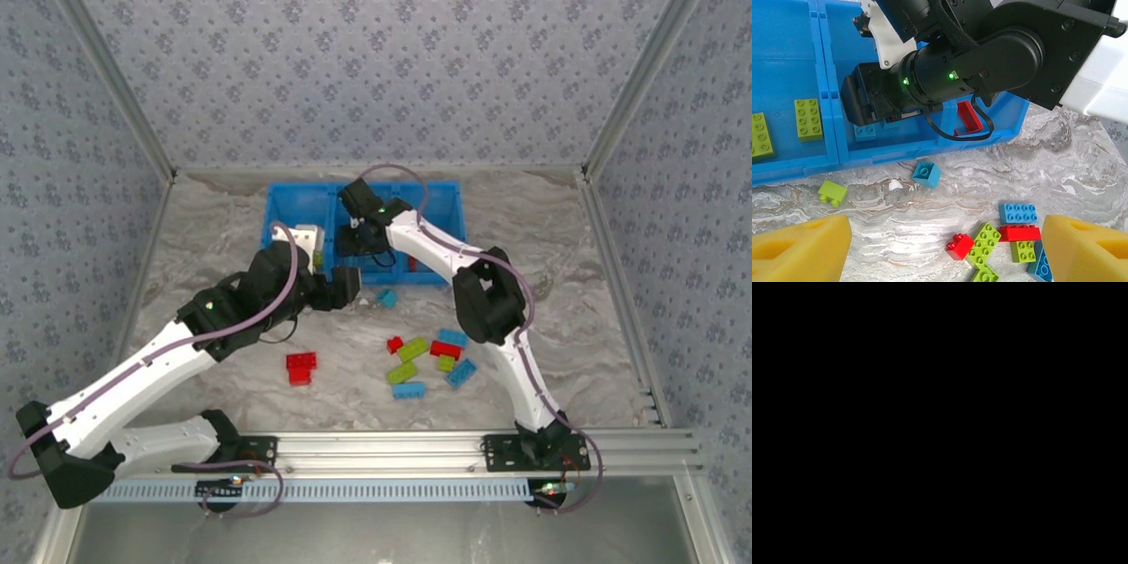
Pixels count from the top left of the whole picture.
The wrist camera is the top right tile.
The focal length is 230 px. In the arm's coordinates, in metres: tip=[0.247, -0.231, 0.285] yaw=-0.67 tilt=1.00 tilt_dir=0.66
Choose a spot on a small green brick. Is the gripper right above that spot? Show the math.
Small green brick: pixel (832, 191)
Where the gripper would land: (878, 257)
Error right in the picture ≈ -0.073 m
Error up in the picture ≈ 0.075 m
Picture right, in the arm's axes = (cos(yaw), sin(yaw)) = (cos(-0.67), sin(-0.67)) = (0.784, -0.621)
Picture up, in the arm's axes = (-sin(yaw), cos(yaw)) = (0.621, 0.784)
Move = error right * picture right + error up * picture up = -0.073 * (0.784, -0.621) + 0.075 * (0.621, 0.784) = (-0.011, 0.104) m
Goal = tip + move = (0.247, -0.231) + (-0.011, 0.104) = (0.236, -0.127) m
Distance to move = sqrt((-0.011)^2 + 0.104^2) = 0.105 m
Lined up (within 0.02 m)? 0.105 >= 0.02, so no
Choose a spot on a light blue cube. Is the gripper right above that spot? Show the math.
Light blue cube: pixel (926, 174)
Where the gripper would land: (878, 257)
Error right in the picture ≈ 0.057 m
Error up in the picture ≈ 0.121 m
Picture right, in the arm's axes = (cos(yaw), sin(yaw)) = (cos(-0.67), sin(-0.67)) = (0.784, -0.621)
Picture up, in the arm's axes = (-sin(yaw), cos(yaw)) = (0.621, 0.784)
Move = error right * picture right + error up * picture up = 0.057 * (0.784, -0.621) + 0.121 * (0.621, 0.784) = (0.120, 0.059) m
Goal = tip + move = (0.247, -0.231) + (0.120, 0.059) = (0.367, -0.172) m
Distance to move = sqrt(0.120^2 + 0.059^2) = 0.134 m
Lined up (within 0.02 m)? 0.134 >= 0.02, so no
